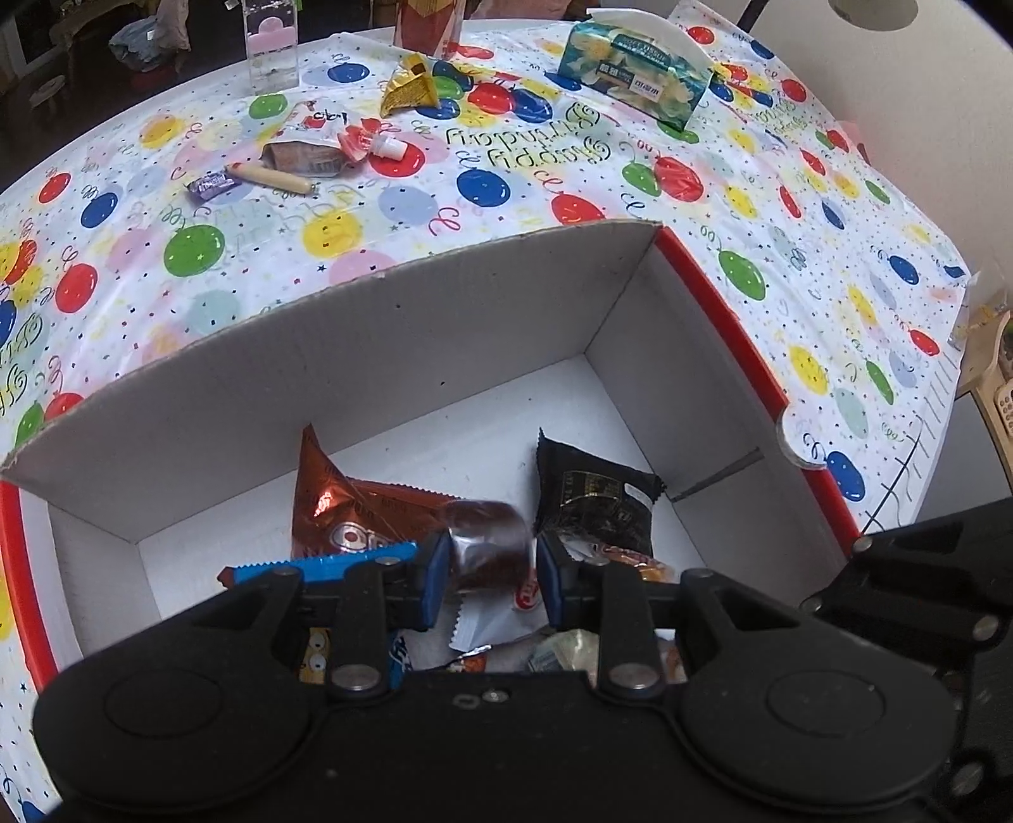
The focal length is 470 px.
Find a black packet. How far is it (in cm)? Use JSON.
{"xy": [592, 499], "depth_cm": 21.1}
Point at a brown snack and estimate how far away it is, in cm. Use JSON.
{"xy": [487, 539], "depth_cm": 15.8}
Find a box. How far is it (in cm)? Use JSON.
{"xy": [355, 354], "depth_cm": 16.7}
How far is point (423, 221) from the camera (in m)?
0.29
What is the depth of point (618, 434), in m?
0.26
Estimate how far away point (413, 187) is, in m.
0.31
